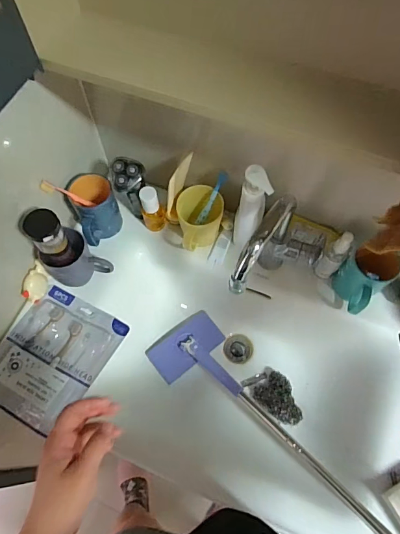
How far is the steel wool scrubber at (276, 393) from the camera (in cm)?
75.9
